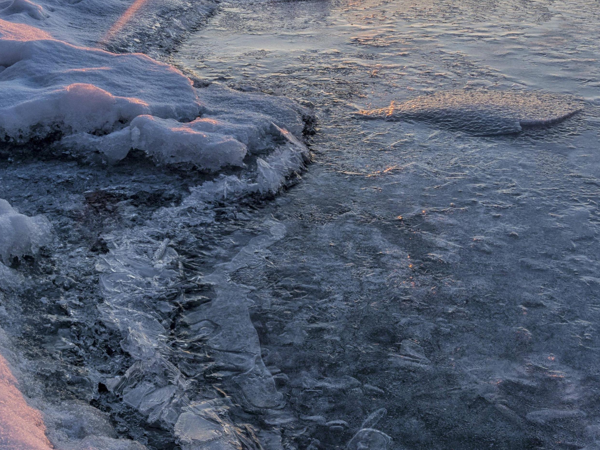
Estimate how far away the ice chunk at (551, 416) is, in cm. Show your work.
Edge pixels: (527, 419), (579, 410)
True span ≈ 16.5 cm
Span in pixels = √((579 - 527)² + (419 - 410)²) = 53 px
Focal length ≈ 580 px
Depth = focal length · true span / span in pixels = 580 · 16.5 / 53 = 180.6 cm
